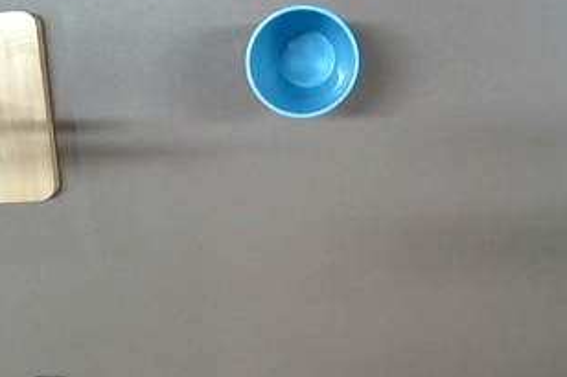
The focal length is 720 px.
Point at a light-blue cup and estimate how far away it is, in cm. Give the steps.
Location: (302, 54)
Endpoints: (247, 61), (358, 61)
Apparent size = 358 - 247 = 111 px
Physical size ≈ 8.5 cm
Depth = focal length * physical size / apparent size = 720 * 8.5 / 111 = 55.1 cm
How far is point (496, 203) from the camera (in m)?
0.624
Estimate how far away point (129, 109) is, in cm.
61.1
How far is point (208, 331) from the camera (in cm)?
64.2
